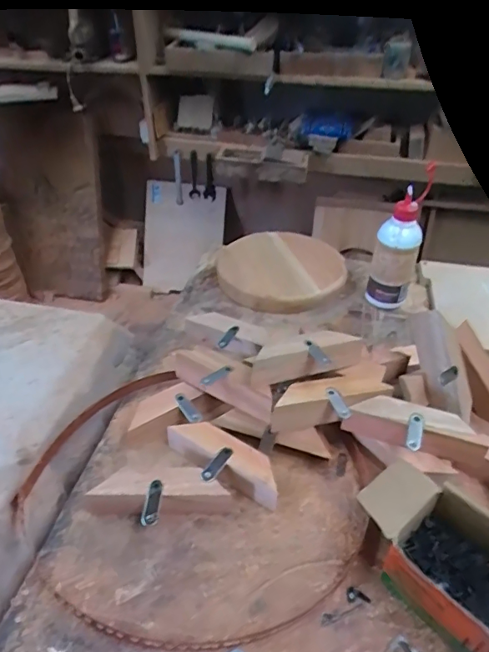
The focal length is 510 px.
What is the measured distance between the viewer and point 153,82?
1525 mm

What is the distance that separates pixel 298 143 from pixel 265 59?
30.9 cm

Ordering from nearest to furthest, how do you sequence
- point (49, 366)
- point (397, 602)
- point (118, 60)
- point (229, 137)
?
point (397, 602), point (49, 366), point (118, 60), point (229, 137)

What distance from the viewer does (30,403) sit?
0.686m

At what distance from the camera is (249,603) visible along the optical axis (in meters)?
0.514

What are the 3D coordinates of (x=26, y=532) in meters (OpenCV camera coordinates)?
(-0.272, 0.257, 0.631)

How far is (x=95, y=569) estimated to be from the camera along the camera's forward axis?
0.541 meters

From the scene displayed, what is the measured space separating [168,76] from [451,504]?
57.14 inches

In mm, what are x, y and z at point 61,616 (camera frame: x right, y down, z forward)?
(-181, 288, 501)

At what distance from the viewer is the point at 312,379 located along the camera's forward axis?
640 millimetres

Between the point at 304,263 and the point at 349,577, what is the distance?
653 mm

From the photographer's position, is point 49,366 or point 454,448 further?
point 49,366

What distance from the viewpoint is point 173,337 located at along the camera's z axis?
0.825m

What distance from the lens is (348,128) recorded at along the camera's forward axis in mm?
1665

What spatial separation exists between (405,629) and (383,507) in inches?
4.54

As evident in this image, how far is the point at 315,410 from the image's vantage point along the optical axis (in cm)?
61.0

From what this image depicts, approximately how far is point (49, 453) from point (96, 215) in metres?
1.578

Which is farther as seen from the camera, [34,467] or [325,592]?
[34,467]

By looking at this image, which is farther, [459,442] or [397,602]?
[459,442]

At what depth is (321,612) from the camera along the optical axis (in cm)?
50.7

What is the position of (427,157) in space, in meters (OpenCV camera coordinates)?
(0.622, -0.574, 1.718)

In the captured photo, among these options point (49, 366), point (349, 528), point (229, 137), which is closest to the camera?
point (349, 528)

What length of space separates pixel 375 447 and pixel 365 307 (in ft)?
1.066
